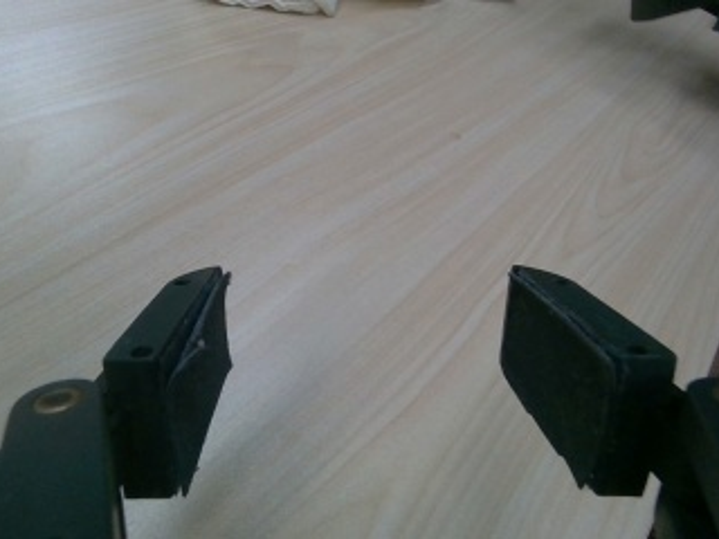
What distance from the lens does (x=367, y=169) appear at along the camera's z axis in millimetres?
229

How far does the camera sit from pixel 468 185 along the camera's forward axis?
243 millimetres

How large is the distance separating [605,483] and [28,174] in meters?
0.203

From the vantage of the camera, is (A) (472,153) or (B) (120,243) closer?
(B) (120,243)

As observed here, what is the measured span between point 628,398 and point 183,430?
65 millimetres

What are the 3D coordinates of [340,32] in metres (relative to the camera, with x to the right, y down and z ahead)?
(-0.012, -0.142, 0.291)

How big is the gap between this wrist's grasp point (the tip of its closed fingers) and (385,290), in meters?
0.079

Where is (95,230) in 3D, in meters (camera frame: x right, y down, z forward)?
(-0.097, -0.014, 0.171)

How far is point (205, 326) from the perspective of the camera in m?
0.086

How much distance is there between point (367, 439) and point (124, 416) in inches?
4.03

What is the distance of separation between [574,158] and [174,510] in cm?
26.1

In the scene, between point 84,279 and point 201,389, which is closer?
point 201,389

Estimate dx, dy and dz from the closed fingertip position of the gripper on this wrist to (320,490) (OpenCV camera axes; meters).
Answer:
(-0.012, 0.059, 0.031)

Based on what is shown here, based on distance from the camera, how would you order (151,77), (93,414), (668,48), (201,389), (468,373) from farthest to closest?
(668,48), (151,77), (468,373), (201,389), (93,414)

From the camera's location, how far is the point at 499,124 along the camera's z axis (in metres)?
0.280

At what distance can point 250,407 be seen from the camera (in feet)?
0.500

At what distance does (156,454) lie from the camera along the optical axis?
7.0 cm

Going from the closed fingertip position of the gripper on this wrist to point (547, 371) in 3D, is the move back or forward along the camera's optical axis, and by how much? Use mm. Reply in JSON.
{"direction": "back", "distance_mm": 27}

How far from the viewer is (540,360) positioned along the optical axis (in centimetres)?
9.0

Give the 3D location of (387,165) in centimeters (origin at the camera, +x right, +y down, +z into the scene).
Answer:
(1.3, -5.0, 23.5)

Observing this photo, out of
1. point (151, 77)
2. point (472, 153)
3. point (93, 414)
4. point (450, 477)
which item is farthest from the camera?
point (472, 153)

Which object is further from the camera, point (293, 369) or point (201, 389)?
point (293, 369)

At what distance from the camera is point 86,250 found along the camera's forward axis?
16.6cm

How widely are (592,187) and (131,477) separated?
264mm

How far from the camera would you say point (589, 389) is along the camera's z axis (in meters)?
0.075

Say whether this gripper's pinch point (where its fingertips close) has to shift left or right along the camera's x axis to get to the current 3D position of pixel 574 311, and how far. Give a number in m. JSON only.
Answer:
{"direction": "right", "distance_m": 0.035}

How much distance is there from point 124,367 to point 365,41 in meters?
0.275
